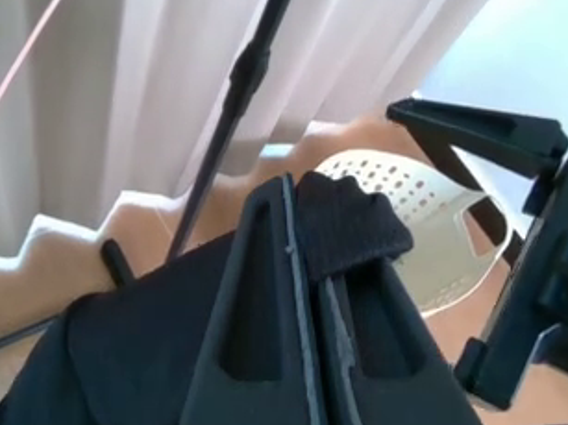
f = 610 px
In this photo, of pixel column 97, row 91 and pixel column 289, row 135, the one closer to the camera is pixel column 97, row 91.
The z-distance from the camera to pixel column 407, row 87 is 6 feet.
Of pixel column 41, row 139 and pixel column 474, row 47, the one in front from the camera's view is pixel column 41, row 139.
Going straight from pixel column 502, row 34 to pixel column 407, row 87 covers 1 foot.
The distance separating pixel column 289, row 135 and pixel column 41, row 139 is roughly 2 feet.
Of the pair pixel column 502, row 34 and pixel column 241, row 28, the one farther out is pixel column 502, row 34.
